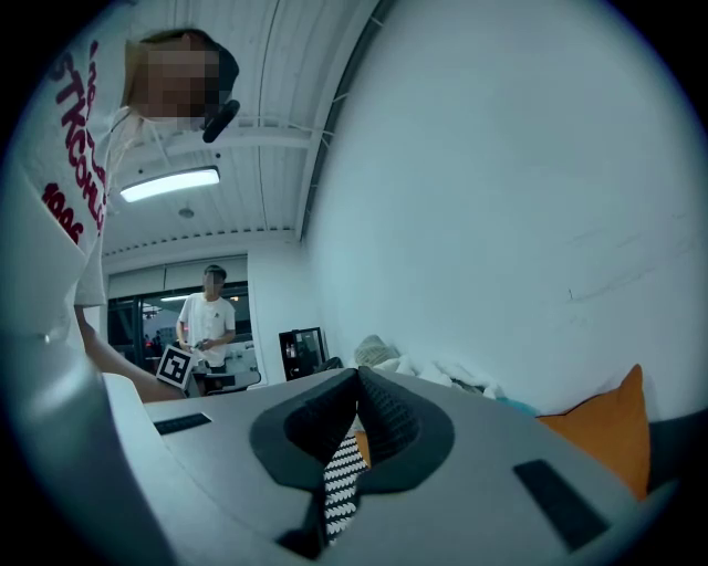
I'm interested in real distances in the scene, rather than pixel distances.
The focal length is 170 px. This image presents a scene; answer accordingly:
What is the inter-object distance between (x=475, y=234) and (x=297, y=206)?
254.1cm

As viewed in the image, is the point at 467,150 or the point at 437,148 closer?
the point at 467,150

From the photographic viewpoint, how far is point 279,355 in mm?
2322

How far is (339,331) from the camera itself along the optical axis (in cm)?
166.5

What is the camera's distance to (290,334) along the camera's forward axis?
215.2 centimetres

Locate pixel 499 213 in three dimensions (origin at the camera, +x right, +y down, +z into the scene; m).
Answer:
(0.381, -0.198, 0.352)

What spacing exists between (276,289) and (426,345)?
254.4 centimetres

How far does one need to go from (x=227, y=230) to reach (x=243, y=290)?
110.5 centimetres

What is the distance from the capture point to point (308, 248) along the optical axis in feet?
8.888

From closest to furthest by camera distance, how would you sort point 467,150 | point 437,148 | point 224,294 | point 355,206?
point 467,150
point 437,148
point 355,206
point 224,294

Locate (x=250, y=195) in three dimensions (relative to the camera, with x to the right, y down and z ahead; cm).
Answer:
(-148.6, -123.9, 184.1)

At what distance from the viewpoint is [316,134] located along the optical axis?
3.821ft

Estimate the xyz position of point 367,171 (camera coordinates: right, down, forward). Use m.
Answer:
(0.049, -0.739, 0.944)

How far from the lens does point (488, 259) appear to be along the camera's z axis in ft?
1.308

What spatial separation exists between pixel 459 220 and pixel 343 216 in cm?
105.1

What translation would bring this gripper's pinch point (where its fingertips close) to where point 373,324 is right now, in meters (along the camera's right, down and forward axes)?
(0.089, 0.185, 0.908)

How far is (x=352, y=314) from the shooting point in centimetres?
132.3

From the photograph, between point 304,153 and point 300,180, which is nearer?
point 304,153

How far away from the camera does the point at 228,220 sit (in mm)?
2158

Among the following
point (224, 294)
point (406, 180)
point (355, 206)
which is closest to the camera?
point (406, 180)

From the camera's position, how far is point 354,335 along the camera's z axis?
1320mm

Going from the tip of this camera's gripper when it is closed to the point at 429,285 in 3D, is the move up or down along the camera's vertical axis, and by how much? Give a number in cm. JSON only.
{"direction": "up", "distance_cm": 5.5}

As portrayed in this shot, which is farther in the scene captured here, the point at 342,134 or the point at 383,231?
the point at 342,134

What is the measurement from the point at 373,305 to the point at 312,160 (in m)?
1.698

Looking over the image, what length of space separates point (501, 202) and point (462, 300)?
1.023 feet

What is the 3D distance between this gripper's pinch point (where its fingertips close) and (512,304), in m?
0.470

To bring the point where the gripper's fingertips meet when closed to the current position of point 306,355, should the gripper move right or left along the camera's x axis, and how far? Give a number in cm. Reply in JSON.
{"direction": "left", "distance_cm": 69.9}
